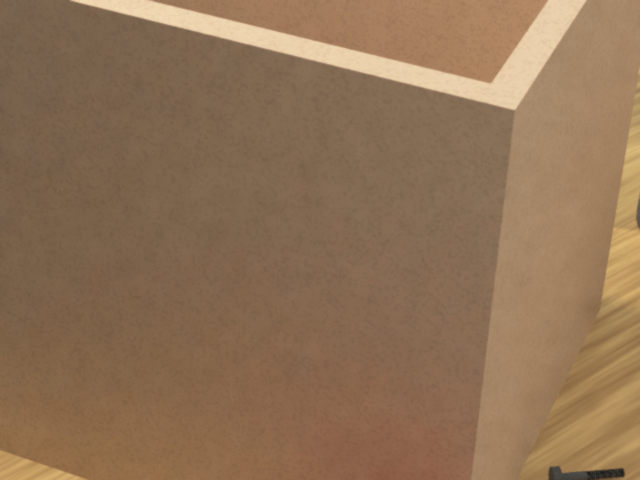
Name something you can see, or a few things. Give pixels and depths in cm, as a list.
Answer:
- bolt (584,475): 72.6 cm

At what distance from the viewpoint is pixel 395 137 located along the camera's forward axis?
0.57 meters

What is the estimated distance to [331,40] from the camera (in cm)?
79.1

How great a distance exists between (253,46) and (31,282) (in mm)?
155

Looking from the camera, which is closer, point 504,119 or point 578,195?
point 504,119

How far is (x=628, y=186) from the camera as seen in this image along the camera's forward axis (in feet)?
2.99

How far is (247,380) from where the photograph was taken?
0.66 meters

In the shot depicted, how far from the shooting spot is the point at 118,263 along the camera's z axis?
0.65 meters

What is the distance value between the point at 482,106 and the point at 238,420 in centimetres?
18.0

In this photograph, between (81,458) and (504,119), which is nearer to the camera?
(504,119)

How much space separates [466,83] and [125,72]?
11.9 centimetres

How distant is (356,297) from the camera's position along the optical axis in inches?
24.13

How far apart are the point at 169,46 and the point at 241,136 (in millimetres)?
38

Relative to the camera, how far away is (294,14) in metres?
0.79

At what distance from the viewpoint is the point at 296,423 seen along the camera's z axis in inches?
25.89

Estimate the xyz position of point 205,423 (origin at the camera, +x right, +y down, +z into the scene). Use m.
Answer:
(-0.044, 0.070, 0.677)

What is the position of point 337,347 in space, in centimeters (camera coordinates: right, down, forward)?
(0.6, 3.8, 62.9)
